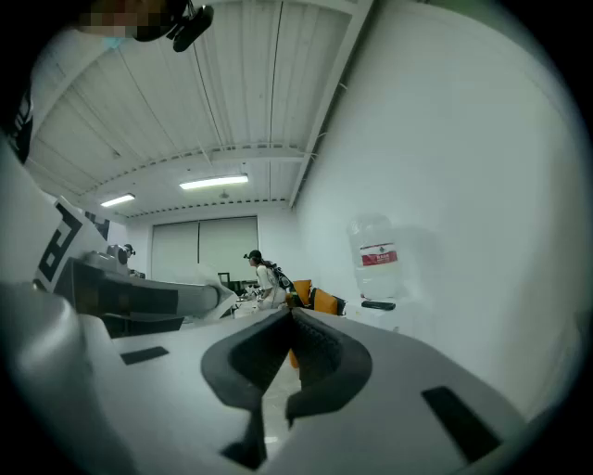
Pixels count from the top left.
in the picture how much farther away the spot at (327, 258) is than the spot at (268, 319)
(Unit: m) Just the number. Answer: 1.80
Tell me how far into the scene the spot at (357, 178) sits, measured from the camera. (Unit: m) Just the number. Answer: 1.14
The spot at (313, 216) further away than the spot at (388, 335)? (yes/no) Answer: yes
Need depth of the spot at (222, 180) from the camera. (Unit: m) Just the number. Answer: 2.09
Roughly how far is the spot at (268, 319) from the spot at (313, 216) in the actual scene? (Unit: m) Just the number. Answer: 2.30
